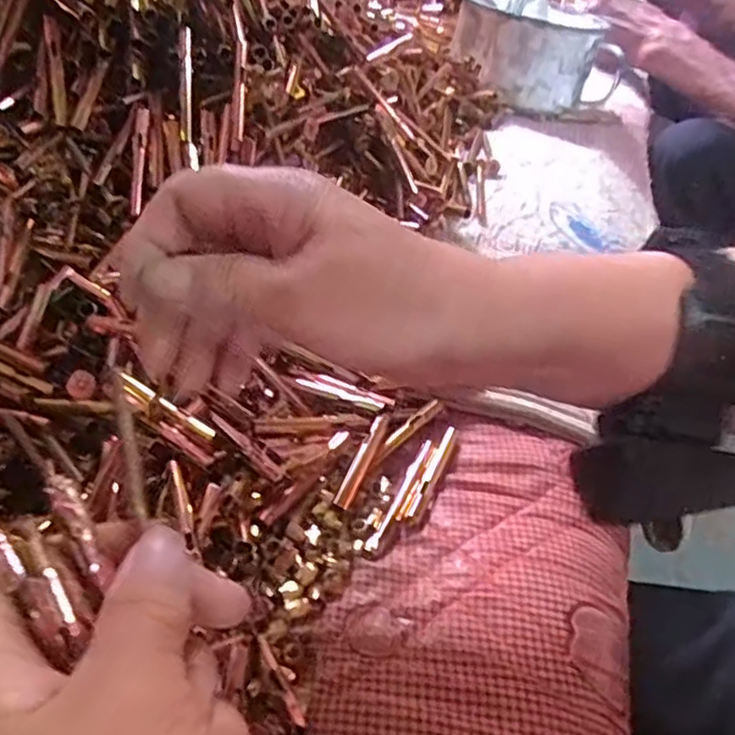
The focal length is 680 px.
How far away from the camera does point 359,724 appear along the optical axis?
23.2 cm

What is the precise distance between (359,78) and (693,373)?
310 millimetres

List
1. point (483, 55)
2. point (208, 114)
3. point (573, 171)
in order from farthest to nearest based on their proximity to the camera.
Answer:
1. point (483, 55)
2. point (573, 171)
3. point (208, 114)

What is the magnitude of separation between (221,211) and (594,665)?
215mm

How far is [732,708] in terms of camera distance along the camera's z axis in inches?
12.71

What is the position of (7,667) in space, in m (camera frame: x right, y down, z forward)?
(-0.078, 0.065, 0.147)

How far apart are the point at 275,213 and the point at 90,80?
20.2 cm

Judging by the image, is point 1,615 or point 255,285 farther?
point 255,285

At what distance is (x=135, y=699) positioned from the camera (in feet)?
0.442

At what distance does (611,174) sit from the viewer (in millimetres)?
579

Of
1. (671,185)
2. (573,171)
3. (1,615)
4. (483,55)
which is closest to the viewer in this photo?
(1,615)

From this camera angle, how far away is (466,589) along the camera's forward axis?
27.1 centimetres

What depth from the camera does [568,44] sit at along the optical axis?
0.625m

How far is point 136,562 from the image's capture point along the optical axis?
6.92 inches

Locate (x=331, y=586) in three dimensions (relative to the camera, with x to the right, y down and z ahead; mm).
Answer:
(-15, 89, 276)

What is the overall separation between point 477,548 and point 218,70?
11.34 inches

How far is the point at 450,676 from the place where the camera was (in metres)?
0.243

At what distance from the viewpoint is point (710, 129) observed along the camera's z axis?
72.3 centimetres

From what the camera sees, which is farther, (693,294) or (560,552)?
(560,552)

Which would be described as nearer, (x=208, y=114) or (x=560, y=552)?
(x=560, y=552)

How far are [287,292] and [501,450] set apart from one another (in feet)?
0.555

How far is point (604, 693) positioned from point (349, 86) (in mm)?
385

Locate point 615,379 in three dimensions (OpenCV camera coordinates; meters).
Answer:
(0.085, 0.004, 0.234)
